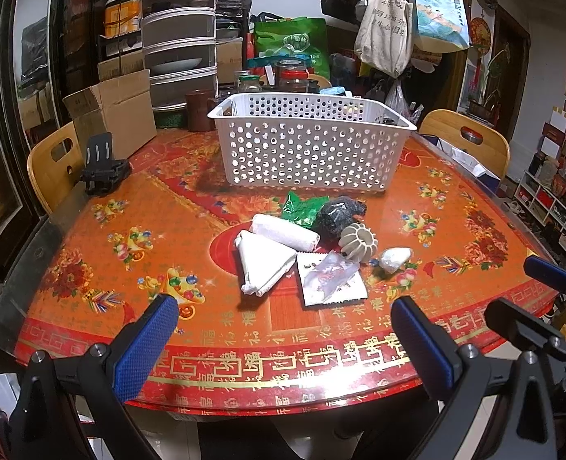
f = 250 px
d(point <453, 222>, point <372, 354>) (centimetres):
29.3
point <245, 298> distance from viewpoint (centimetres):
24.6
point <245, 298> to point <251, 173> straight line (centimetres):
21.0
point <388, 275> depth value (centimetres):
27.0
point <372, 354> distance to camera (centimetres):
19.8
